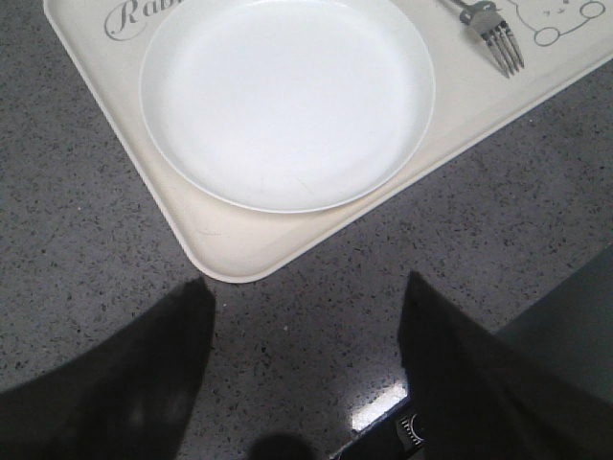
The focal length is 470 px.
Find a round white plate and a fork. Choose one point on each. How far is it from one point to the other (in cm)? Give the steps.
Round white plate: at (285, 105), depth ≈ 31.0 cm
Fork: at (482, 16), depth ≈ 32.7 cm
Gap across the image ≈ 15.0 cm
Depth gap = 32.7 - 31.0 = 1.7 cm
Total distance = √(gap across the image² + depth gap²) = √(15.0² + 1.7²) = 15.1 cm
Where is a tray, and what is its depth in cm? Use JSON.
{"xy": [237, 244], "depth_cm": 27.5}
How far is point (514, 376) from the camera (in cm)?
7.7
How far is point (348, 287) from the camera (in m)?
0.268
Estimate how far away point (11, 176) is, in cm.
29.1
